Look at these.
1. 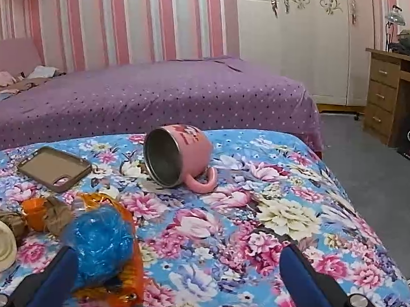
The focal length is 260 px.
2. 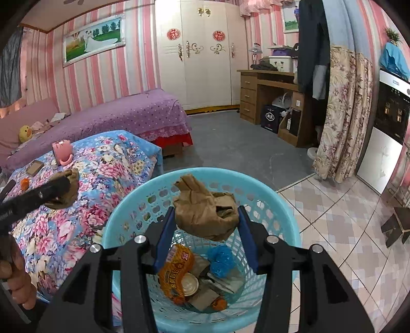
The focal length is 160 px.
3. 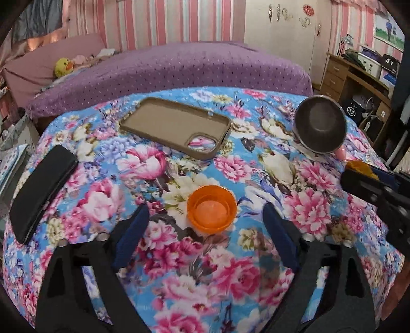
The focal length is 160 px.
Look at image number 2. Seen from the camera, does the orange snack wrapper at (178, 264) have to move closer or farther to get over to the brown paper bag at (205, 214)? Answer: Closer.
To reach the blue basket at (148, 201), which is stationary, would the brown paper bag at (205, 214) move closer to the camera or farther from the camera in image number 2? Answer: Farther.
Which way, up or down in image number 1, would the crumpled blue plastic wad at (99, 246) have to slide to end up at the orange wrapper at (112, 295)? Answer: Down.
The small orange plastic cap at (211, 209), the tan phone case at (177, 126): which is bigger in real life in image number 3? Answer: The tan phone case.
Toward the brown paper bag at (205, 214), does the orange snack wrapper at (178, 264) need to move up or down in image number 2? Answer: Up.
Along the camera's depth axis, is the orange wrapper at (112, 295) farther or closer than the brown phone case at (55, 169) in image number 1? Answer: Closer.
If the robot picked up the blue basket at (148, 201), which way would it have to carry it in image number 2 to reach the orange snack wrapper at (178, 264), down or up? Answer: Down.
